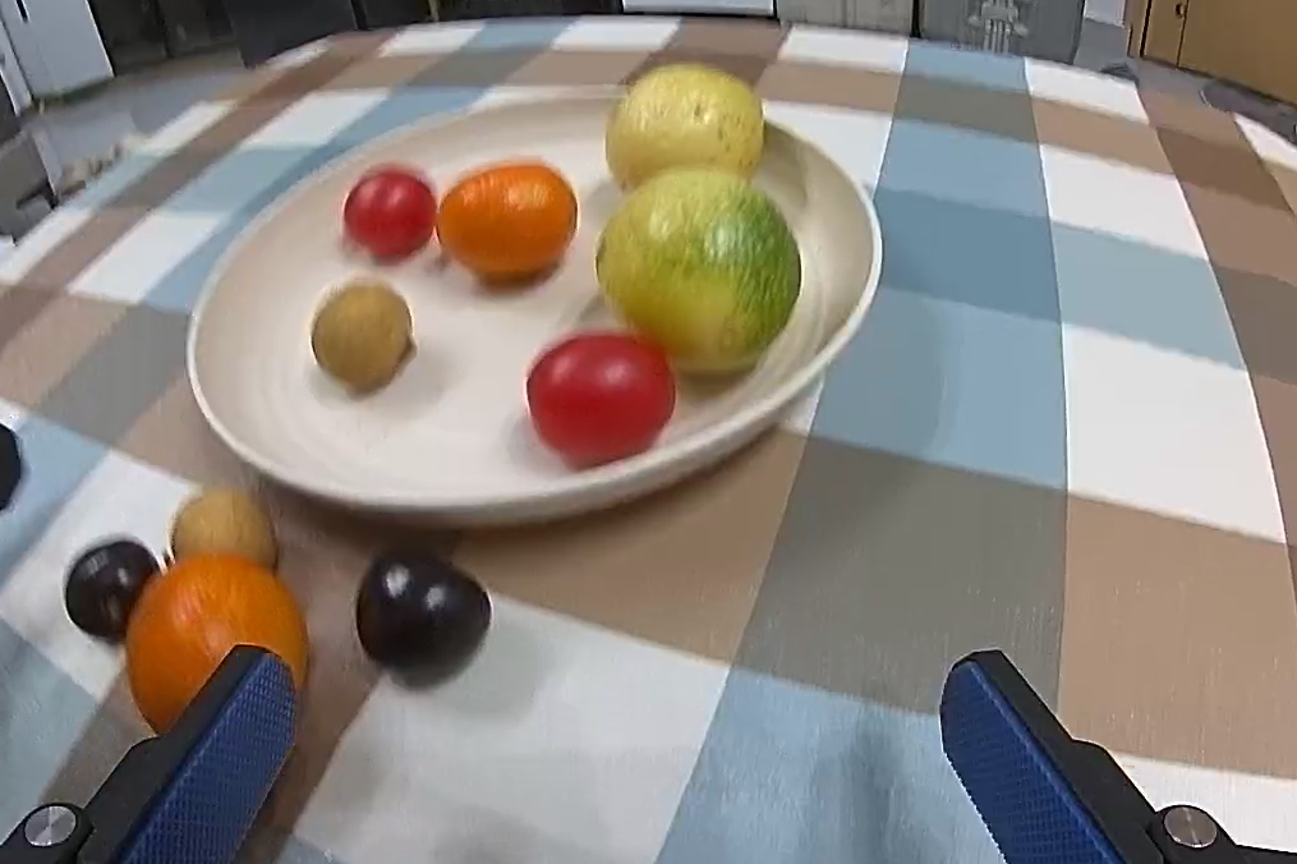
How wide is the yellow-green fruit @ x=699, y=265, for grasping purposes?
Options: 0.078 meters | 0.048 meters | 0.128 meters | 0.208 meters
0.048 meters

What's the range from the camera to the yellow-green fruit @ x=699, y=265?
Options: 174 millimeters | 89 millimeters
174 millimeters

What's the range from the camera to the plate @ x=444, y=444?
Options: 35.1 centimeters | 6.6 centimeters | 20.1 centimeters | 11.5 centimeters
20.1 centimeters

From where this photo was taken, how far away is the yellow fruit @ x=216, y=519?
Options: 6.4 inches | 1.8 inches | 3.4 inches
6.4 inches

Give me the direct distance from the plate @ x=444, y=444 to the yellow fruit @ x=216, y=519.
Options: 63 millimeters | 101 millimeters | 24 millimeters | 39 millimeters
63 millimeters

